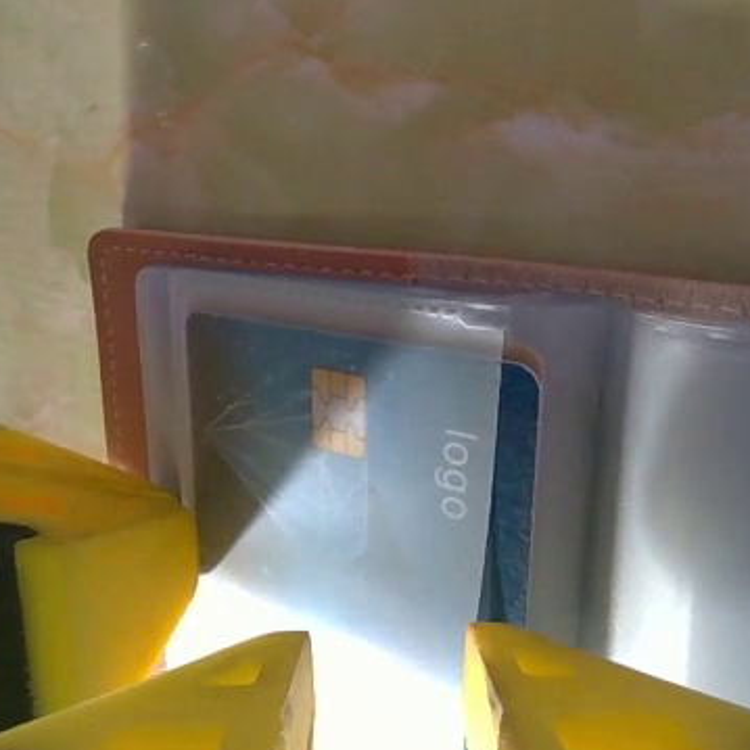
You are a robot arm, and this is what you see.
Q1. How far do the arm's fingertips sit from the blue credit card seen at [368, 452], in millimetres?
A1. 26 mm.

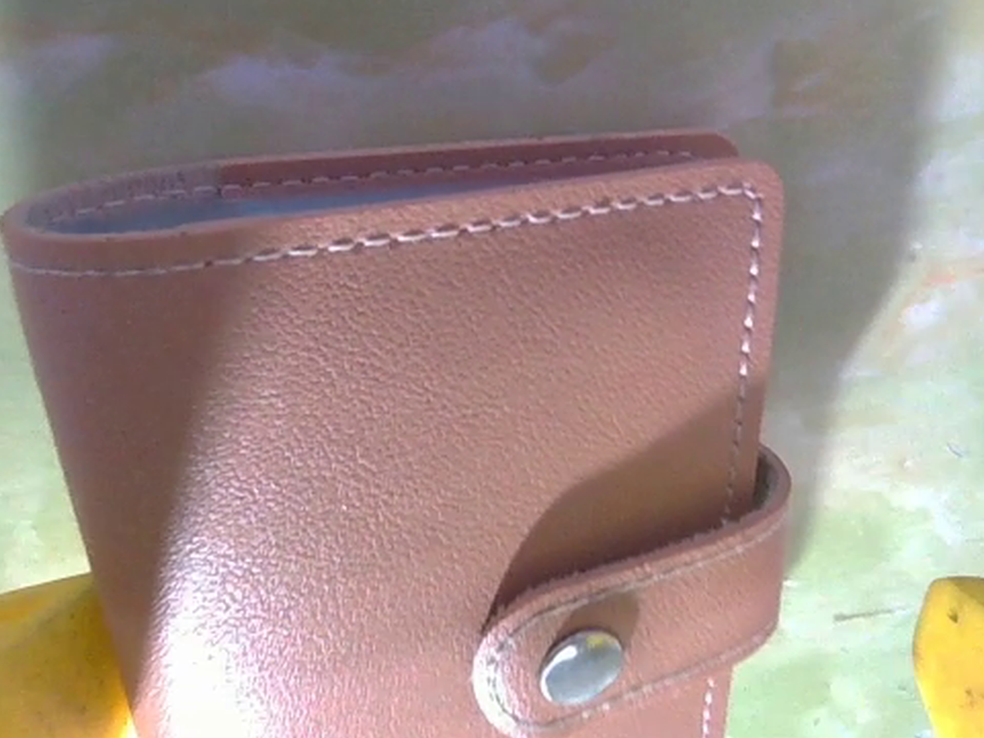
Q2. How far do the arm's fingertips sit from the card holder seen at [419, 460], in millimetres?
A2. 27 mm.

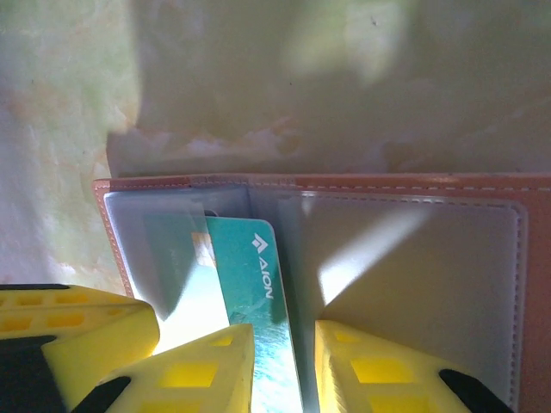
Q3. How far do the arm's fingertips sit from the teal credit card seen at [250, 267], in millimetres?
A3. 22 mm.

